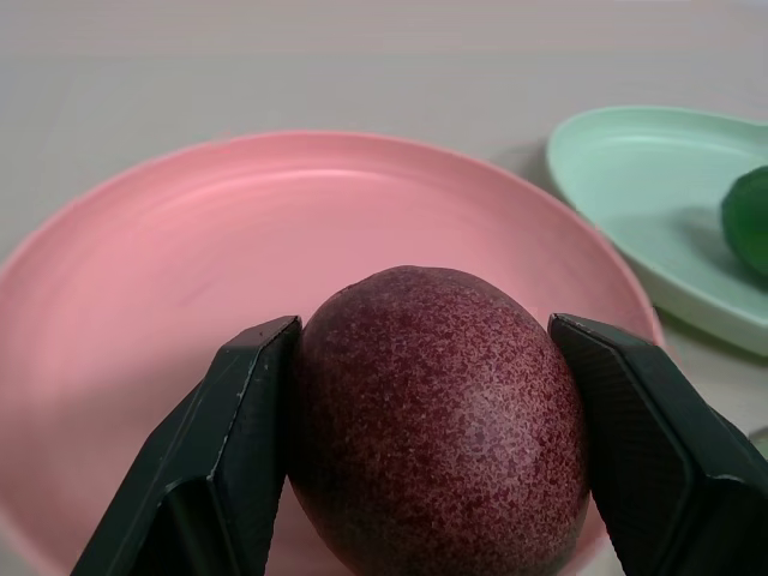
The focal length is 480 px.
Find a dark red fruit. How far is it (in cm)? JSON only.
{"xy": [438, 444], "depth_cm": 6.8}
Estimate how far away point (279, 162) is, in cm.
23.0
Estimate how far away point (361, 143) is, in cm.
23.3
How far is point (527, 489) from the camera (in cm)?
6.9
